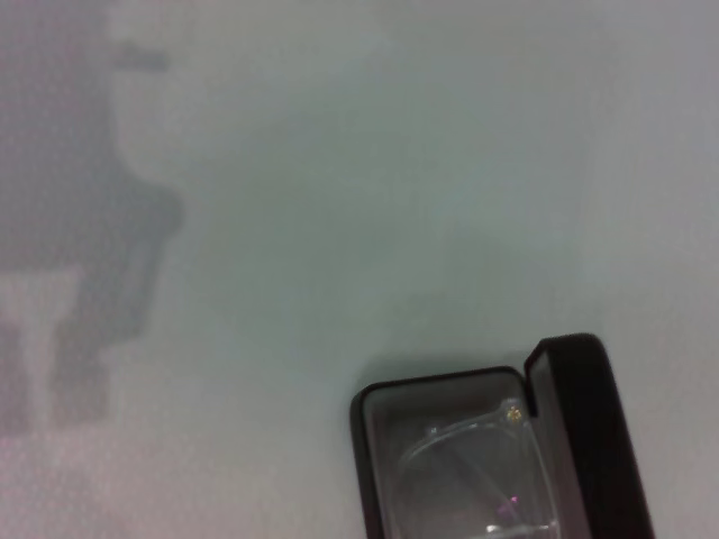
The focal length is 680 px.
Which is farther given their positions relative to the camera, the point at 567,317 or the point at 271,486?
the point at 567,317

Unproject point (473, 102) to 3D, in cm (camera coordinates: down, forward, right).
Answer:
(-8.3, 33.7, 5.3)

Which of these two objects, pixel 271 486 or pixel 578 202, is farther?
pixel 578 202

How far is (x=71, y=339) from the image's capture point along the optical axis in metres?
0.243

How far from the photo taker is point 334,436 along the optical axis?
0.261 m

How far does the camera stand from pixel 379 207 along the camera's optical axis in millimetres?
301

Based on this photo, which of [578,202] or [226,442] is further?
[578,202]

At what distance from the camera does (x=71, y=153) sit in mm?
265

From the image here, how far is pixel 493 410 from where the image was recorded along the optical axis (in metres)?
0.258

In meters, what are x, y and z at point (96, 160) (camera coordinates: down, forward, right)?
(-0.043, 0.267, -0.105)

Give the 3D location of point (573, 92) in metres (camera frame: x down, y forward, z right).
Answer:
(-0.094, 0.360, 0.108)

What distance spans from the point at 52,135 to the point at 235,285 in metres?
0.090

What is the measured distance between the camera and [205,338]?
258mm

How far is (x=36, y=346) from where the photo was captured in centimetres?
23.9

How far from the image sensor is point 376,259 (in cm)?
29.1

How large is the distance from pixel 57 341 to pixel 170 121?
10.0 cm

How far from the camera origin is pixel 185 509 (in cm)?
23.8

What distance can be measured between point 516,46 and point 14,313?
26.8 centimetres

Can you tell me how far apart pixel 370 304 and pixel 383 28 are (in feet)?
0.467

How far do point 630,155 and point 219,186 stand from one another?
0.703 ft

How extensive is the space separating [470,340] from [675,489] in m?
0.110
